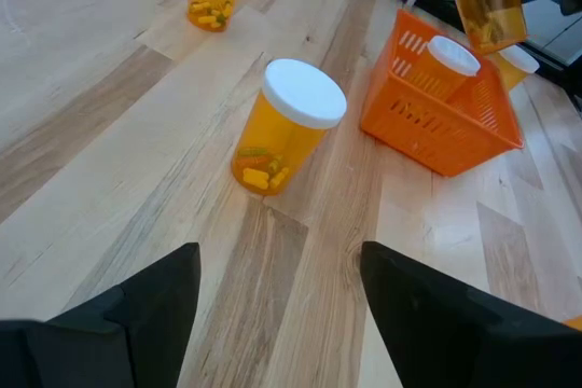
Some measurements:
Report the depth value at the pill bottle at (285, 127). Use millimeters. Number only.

171

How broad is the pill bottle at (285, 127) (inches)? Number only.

1.5

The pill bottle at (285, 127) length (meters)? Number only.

0.077

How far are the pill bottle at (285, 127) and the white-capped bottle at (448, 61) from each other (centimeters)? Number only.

19.3

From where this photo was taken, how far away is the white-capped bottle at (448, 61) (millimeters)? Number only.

278

